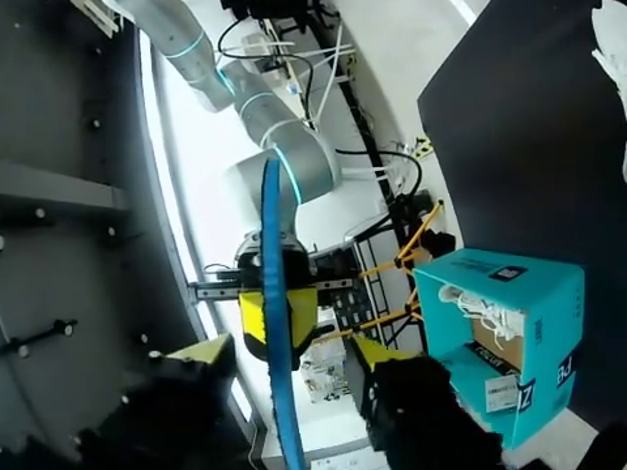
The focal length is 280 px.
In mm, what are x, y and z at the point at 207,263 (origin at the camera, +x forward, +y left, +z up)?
(3124, 1275, -339)

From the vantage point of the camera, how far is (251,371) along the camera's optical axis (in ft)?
10.567

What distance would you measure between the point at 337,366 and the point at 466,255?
10.040 ft

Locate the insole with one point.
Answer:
[272, 246]

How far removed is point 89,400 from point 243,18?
4074mm

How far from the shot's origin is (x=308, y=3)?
2.427 metres

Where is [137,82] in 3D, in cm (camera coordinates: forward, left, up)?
(268.9, 228.9, 205.2)

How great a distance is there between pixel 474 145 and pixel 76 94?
406.8cm

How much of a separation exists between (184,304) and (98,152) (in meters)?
2.301

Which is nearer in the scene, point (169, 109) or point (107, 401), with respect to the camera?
point (107, 401)

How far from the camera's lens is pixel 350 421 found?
300.3 cm

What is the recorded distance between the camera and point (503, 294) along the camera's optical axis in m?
0.319

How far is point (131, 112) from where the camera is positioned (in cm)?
278.1

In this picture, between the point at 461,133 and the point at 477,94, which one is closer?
the point at 477,94

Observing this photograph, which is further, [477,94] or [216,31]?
[216,31]

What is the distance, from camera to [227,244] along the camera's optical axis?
3.118 m

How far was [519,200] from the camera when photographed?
385 millimetres

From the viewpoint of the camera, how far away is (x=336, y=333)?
2.582m
